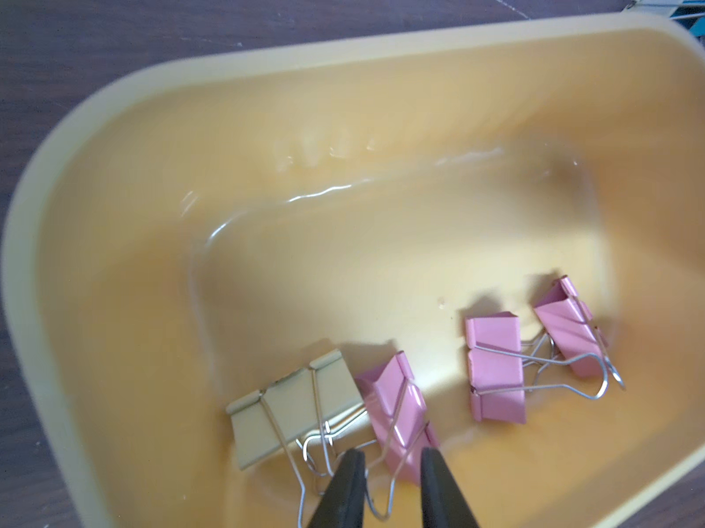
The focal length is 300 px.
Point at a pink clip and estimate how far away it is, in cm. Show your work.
Position in the image: (380, 383)
Edge pixels: (374, 431), (425, 412)
Apparent span = √((425 − 374)² + (431 − 412)²) = 54 px
Actual span ≈ 2.5 cm
Distance from the camera = focal length × actual span ÷ apparent span = 300 × 2.5 ÷ 54 = 13.9 cm
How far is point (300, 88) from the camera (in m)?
0.08
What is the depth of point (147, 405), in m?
0.09
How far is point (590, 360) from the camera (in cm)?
16.9
